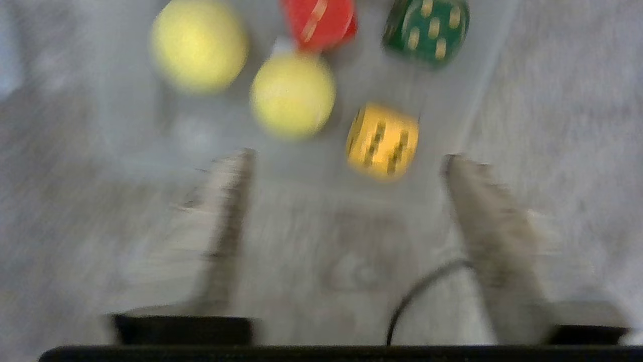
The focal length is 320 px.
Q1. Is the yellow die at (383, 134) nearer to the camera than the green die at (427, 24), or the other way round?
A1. The green die.

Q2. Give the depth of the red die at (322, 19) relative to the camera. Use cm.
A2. 22.8 cm.

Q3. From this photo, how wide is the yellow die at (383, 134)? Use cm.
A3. 5.8 cm.

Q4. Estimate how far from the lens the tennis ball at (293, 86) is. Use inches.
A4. 9.5 in.

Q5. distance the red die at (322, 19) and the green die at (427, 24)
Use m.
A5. 0.075 m.

